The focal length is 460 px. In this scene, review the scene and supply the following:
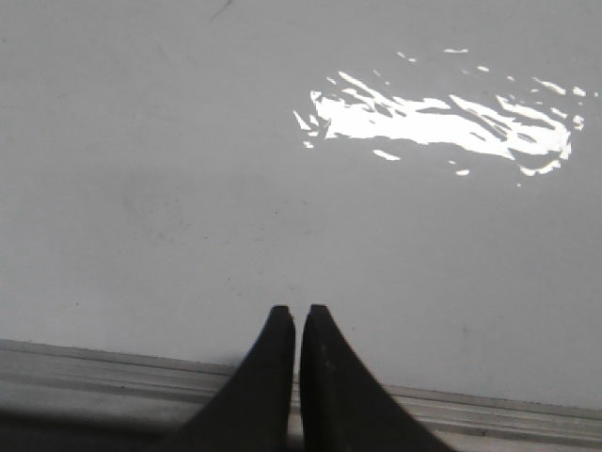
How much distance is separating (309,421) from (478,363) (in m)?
0.09

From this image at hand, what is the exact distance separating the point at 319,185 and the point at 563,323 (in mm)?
98

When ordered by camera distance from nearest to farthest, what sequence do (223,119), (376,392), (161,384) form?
(376,392), (161,384), (223,119)

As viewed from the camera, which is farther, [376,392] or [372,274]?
[372,274]

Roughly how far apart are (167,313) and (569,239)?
0.15 metres

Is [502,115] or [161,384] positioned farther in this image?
[502,115]

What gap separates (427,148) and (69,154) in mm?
132

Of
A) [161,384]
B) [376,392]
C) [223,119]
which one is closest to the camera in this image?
[376,392]

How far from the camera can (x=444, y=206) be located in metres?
0.17

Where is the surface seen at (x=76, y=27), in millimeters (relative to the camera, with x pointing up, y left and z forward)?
(68, 85, 178)

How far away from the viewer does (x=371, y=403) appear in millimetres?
74

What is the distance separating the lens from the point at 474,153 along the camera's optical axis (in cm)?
17.6

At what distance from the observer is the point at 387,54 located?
182mm

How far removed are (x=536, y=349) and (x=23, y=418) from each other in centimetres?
16.8

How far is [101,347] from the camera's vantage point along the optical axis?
0.511ft

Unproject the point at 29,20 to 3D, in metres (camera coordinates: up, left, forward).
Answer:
(0.071, 0.103, 0.177)

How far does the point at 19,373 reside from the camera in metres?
0.15

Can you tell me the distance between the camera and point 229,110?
0.574ft

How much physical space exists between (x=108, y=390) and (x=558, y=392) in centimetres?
15.0

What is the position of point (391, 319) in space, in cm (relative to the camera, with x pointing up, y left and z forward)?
(-3.9, -3.1, 16.2)

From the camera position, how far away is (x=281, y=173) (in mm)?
171

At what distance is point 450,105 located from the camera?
0.18m

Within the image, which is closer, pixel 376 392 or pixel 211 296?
pixel 376 392
